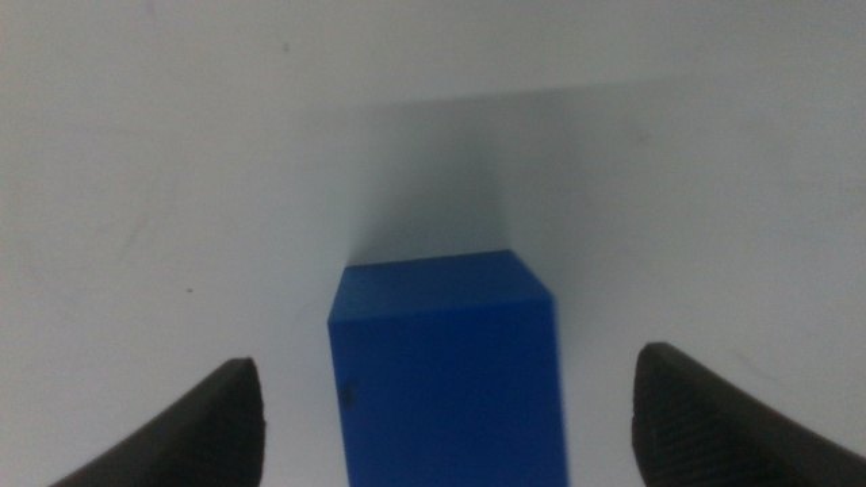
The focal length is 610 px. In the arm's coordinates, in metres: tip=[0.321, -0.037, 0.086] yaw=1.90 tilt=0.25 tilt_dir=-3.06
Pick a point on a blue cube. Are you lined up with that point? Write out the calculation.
Blue cube: pixel (447, 365)
Where the gripper would land: (453, 374)
Error right in the image ≈ -0.002 m
Error up in the image ≈ 0.002 m
Image right, in the arm's axes = (cos(yaw), sin(yaw)) = (cos(1.90), sin(1.90)) = (-0.323, 0.946)
Image up, in the arm's axes = (-sin(yaw), cos(yaw)) = (-0.946, -0.323)
Move = error right · image right + error up · image up = -0.002 · (-0.323, 0.946) + 0.002 · (-0.946, -0.323) = (-0.001, -0.003) m
New position = tip + move = (0.321, -0.037) + (-0.001, -0.003) = (0.320, -0.040) m
Distance to move = √((-0.001)² + (-0.003)²) = 0.003 m
Lined up (within 0.02 m)? 0.003 < 0.02, so yes
